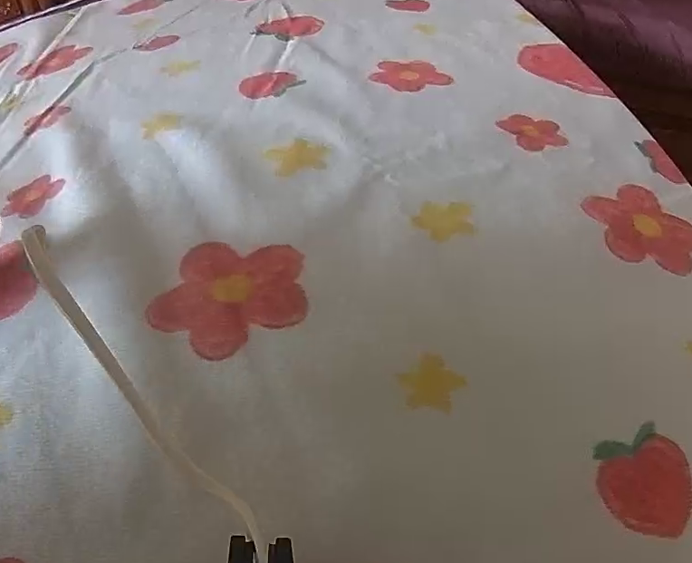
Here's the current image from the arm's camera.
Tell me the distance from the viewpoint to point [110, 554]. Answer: 0.126 metres.
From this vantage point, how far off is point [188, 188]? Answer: 0.236 metres.
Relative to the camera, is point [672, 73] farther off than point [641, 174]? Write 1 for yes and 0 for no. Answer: 1
